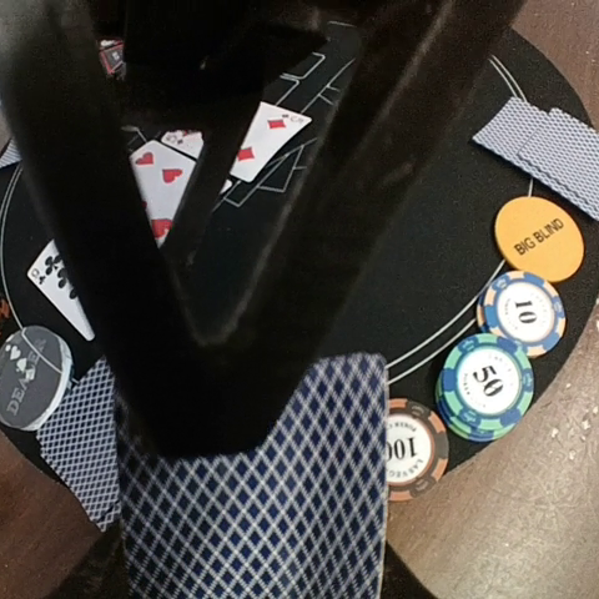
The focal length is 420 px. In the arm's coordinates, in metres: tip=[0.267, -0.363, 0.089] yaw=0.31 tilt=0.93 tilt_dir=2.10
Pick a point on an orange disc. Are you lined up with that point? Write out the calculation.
Orange disc: pixel (539, 237)
Going straight down, the gripper lands at: (242, 529)
Gap right in the picture ≈ 0.132 m
Gap up in the picture ≈ 0.112 m
Picture right, in the arm's axes = (cos(yaw), sin(yaw)) = (cos(0.31), sin(0.31)) = (0.952, 0.305)
Picture up, in the arm's axes = (-sin(yaw), cos(yaw)) = (-0.305, 0.952)
Move = gap right × picture right + gap up × picture up = 0.132 × (0.952, 0.305) + 0.112 × (-0.305, 0.952) = (0.092, 0.147) m
Goal = tip + move = (0.267, -0.363) + (0.092, 0.147) = (0.359, -0.216) m
Distance to move = √(0.092² + 0.147²) = 0.173 m
Lined up (within 0.02 m)? 0.173 ≥ 0.02, so no
